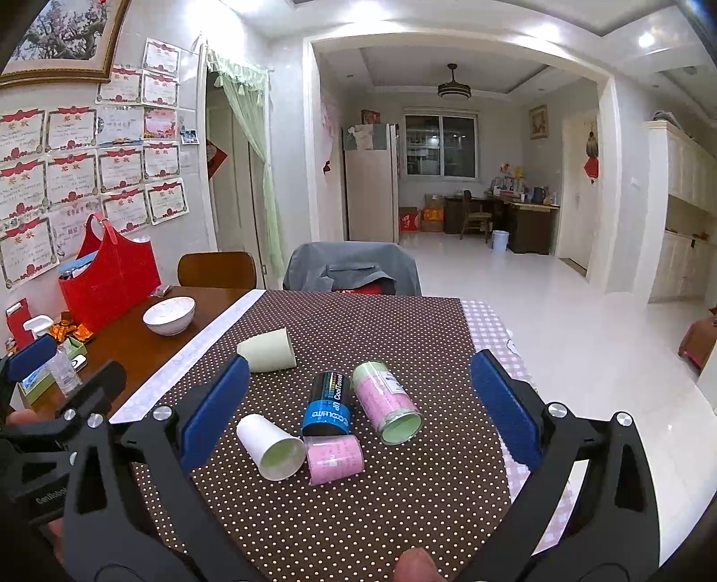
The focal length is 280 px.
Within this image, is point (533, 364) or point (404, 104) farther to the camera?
point (404, 104)

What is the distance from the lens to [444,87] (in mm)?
2895

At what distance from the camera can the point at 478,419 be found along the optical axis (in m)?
0.366

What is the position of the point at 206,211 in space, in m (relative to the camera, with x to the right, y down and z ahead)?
(-0.935, -0.396, 1.467)

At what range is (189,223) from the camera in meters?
1.328

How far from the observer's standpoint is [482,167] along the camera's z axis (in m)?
4.401

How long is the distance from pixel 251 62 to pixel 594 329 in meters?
3.530

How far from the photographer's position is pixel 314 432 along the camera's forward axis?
0.318 m

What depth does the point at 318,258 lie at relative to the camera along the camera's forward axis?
42.11 inches

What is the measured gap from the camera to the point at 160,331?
1.899 ft

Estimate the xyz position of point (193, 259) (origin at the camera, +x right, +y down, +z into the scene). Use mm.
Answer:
(-741, -72, 1073)

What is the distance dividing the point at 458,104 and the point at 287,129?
3544 mm

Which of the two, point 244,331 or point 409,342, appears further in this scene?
point 244,331

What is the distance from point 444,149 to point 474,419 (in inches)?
195.26

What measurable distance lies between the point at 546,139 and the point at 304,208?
12.237ft

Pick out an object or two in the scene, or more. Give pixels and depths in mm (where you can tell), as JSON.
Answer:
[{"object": "white bowl", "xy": [169, 315]}, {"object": "pale green cup", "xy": [267, 349], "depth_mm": 477}, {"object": "white paper cup", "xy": [271, 445], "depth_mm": 270}, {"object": "small pink cup", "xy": [335, 459], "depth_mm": 275}]

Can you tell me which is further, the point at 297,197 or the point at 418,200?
the point at 418,200

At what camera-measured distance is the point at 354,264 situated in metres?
1.046
